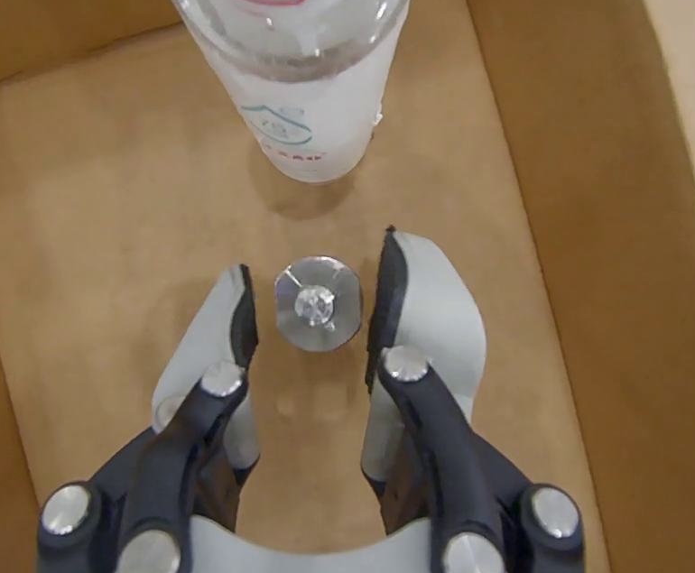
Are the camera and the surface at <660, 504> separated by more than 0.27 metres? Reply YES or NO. NO
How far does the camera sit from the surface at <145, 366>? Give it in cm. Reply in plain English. Looking through the camera, the surface at <145, 366> is about 15.8 centimetres away.
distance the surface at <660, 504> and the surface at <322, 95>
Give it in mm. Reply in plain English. The direct distance between the surface at <660, 504> and the surface at <322, 95> works out to 151 millimetres.
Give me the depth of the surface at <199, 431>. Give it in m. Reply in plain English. The surface at <199, 431> has a depth from the camera of 0.078 metres.
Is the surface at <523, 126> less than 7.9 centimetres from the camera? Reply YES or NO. NO
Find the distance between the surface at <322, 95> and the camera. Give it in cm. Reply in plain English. The surface at <322, 95> appears at a camera distance of 7.7 centimetres.
